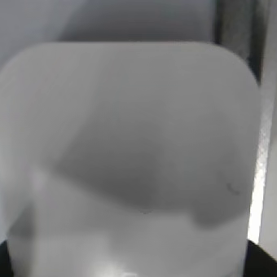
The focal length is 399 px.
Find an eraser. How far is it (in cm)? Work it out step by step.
Location: (124, 212)
Opposite edges: (6, 216), (247, 216)
Size in the image = 247 - 6 = 241 px
Physical size ≈ 6.0 cm
Depth = focal length · physical size / size in the image = 399 · 6.0 / 241 = 9.9 cm
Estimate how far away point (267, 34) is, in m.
0.120
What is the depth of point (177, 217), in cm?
9.9
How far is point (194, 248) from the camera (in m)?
0.102
